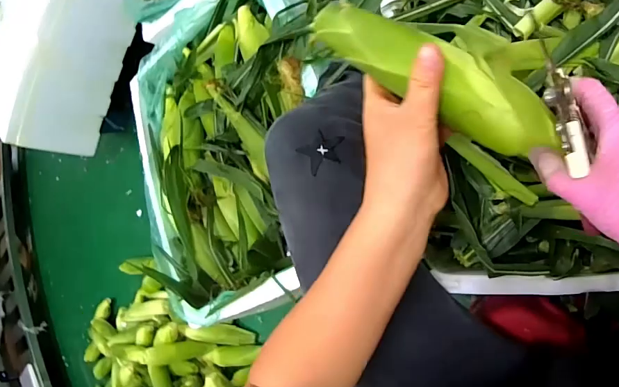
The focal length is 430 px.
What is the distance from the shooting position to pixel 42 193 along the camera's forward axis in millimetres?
1942

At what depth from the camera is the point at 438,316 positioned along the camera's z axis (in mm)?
428

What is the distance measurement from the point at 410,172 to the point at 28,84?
3.863 ft

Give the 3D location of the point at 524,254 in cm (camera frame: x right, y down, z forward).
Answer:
(26.6, 8.3, 48.4)

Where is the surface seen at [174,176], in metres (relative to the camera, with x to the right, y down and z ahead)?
(-0.235, -0.026, 0.715)

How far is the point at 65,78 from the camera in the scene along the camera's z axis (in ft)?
3.522

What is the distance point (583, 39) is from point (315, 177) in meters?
0.335

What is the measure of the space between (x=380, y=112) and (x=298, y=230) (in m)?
0.197

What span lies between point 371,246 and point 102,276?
1623mm

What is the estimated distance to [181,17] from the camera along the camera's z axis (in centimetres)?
80.5

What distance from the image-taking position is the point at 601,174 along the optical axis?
0.806 feet

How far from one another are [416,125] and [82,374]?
82.37 inches

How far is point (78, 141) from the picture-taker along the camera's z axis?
4.090 ft

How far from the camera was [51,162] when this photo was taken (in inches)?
73.93

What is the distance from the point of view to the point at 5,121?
1031 millimetres

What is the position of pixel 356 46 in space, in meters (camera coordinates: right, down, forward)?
(0.033, -0.106, 0.294)

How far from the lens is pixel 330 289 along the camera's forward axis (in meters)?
0.335
